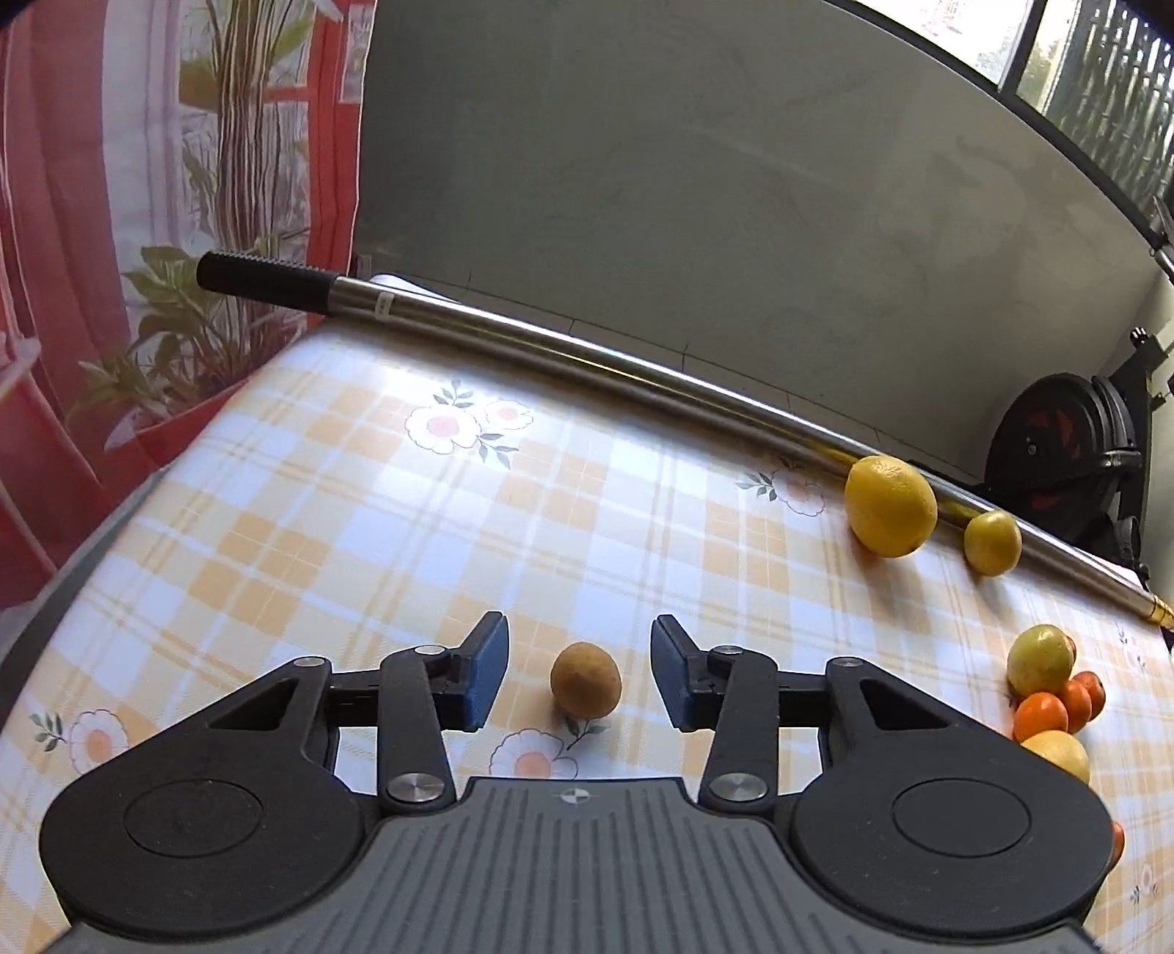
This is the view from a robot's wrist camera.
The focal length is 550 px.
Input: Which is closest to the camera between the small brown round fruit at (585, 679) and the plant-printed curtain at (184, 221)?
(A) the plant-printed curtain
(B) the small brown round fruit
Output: B
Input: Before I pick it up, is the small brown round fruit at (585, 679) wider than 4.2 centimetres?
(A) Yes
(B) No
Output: B
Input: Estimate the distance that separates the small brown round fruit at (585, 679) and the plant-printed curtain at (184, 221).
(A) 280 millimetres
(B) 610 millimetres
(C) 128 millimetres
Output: B
